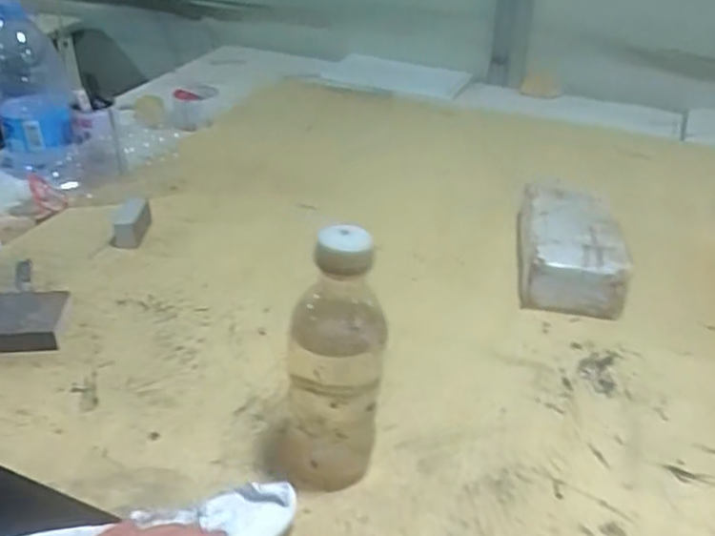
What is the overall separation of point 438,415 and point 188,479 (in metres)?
0.223

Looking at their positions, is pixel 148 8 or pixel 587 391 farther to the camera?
pixel 148 8

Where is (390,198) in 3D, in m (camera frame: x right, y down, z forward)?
(0.049, -0.104, 1.048)

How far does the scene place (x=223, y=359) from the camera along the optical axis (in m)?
0.701

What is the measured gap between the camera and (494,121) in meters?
1.174

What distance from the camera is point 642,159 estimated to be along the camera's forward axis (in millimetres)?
1098

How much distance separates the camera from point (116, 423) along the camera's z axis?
0.630m

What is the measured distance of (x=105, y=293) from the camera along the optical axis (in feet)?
2.670

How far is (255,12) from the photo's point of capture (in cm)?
176.3

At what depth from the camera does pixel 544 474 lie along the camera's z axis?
22.81 inches

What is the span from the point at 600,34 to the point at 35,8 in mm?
1781

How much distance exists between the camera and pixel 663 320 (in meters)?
0.754

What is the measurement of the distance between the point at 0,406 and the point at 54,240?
1.040 ft

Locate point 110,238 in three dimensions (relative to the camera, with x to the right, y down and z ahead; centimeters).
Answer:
(-32.1, -3.8, 90.8)

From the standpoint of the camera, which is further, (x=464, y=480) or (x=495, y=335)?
(x=495, y=335)

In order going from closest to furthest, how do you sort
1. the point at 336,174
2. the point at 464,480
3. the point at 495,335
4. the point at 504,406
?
the point at 464,480
the point at 504,406
the point at 495,335
the point at 336,174

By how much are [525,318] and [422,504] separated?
28.8 cm

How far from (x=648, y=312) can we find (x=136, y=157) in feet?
2.391

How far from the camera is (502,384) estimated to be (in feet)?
2.191

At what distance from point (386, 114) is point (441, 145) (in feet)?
0.504

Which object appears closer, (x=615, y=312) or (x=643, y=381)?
(x=643, y=381)

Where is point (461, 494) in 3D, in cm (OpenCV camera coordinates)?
(8.4, 18.2, 56.2)

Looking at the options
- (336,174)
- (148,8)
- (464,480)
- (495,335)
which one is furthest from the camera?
(148,8)
